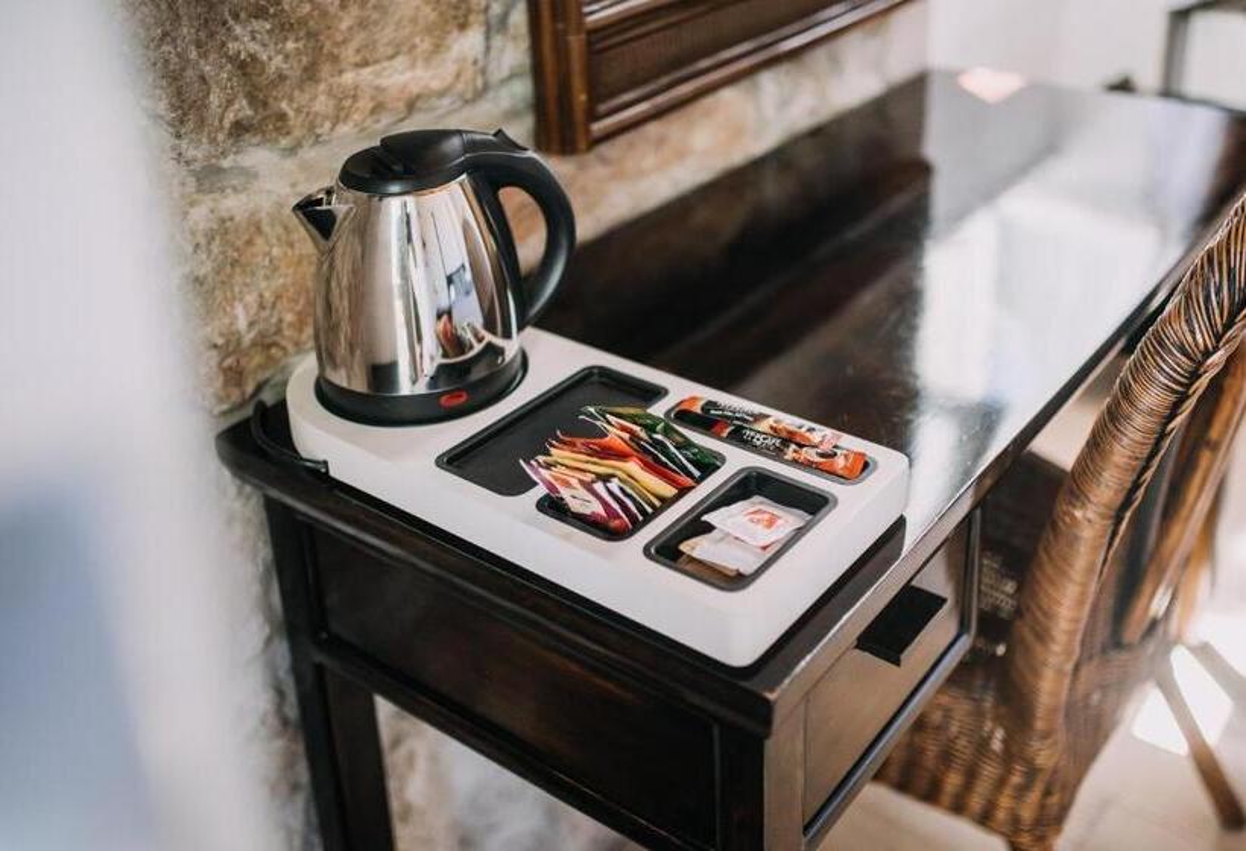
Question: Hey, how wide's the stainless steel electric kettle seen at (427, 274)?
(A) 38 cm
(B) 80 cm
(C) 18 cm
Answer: (C)

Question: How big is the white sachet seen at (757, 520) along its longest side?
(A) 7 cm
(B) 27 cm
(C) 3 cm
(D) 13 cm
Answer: (A)

